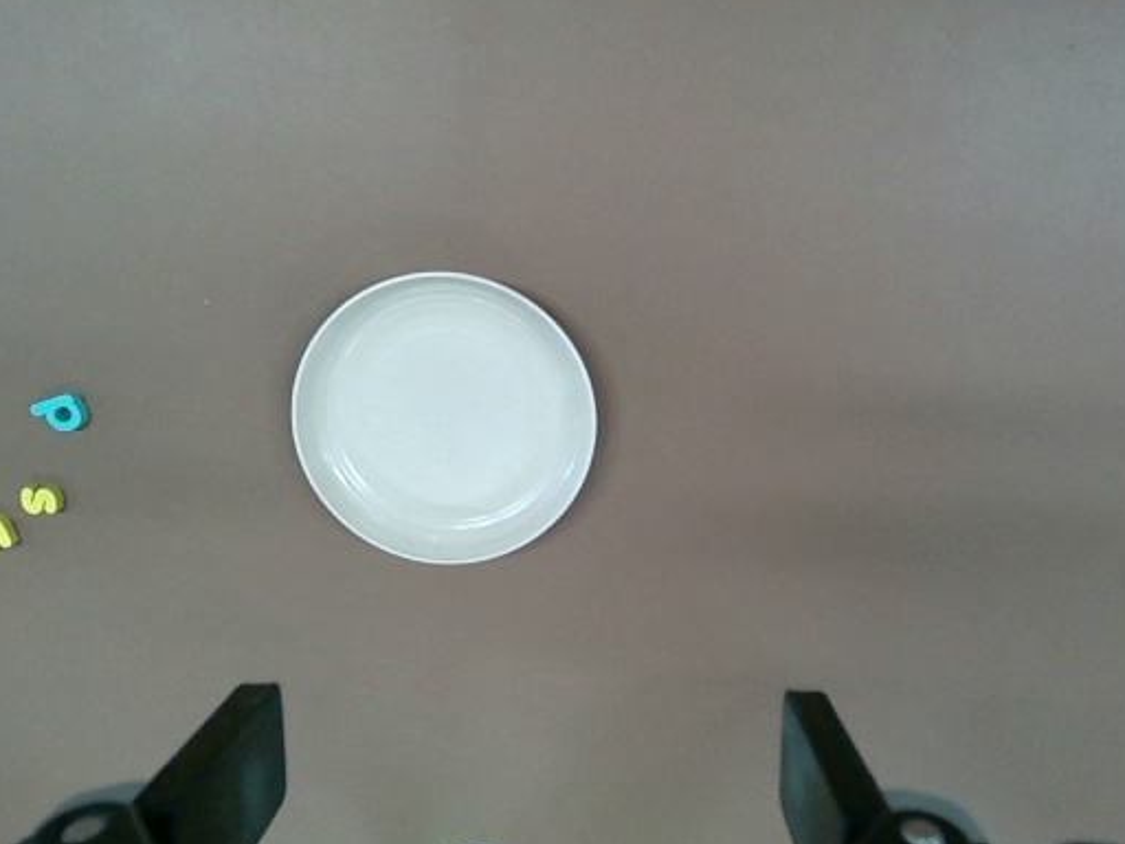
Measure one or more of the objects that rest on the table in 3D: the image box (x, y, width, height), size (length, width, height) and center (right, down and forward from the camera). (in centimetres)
- white plate: [292, 273, 303, 292], [19.6, 19.3, 1.7], [-7.7, 0.0, 57.6] cm

